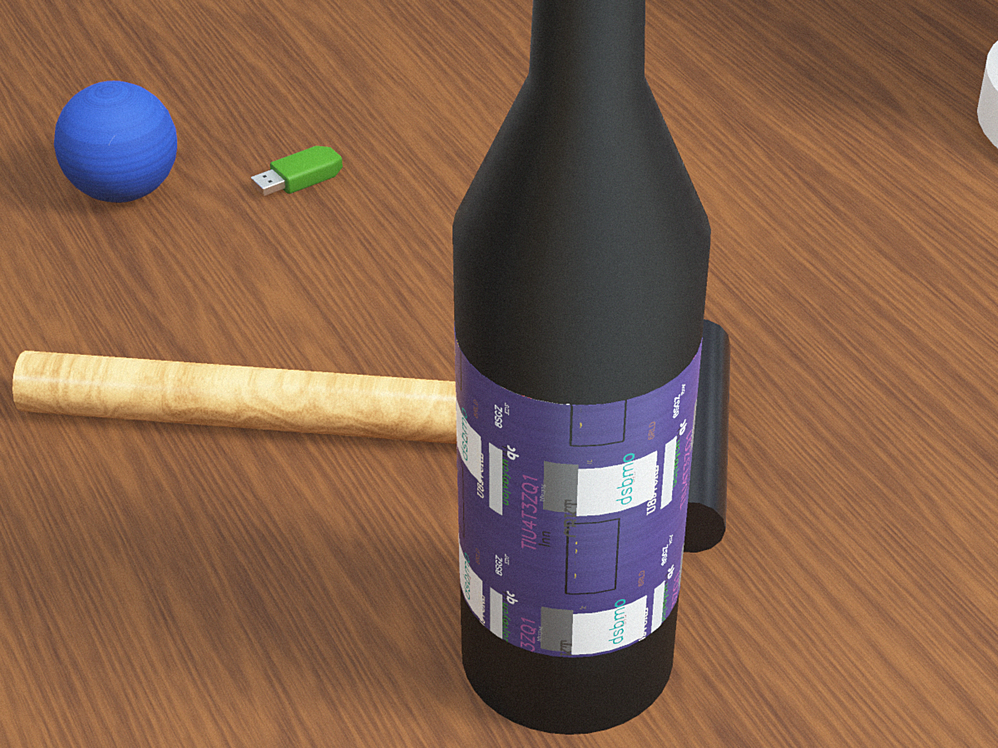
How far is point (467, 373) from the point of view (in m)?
0.553

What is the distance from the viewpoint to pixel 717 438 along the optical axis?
2.337 ft

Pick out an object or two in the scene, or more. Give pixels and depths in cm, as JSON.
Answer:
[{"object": "ball", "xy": [116, 141], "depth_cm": 83.7}]

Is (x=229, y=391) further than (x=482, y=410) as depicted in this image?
Yes

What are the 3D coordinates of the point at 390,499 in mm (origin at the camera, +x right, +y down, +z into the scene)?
(-42, 49, 720)

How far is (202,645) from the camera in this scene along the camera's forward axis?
26.09 inches

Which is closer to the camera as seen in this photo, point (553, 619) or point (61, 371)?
point (553, 619)

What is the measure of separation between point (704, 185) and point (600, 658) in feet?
1.117

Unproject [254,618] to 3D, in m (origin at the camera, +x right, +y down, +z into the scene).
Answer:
(-0.090, 0.090, 0.672)

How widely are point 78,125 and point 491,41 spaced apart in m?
0.251

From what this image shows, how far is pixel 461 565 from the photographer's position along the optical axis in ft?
2.038

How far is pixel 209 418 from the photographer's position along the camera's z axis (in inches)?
29.14

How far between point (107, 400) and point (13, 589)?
3.65 inches

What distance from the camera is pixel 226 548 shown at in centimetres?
70.0

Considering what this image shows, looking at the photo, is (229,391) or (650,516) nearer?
(650,516)

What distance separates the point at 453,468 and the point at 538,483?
179mm

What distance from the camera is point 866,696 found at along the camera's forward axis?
644mm

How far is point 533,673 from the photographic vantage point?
61.4cm
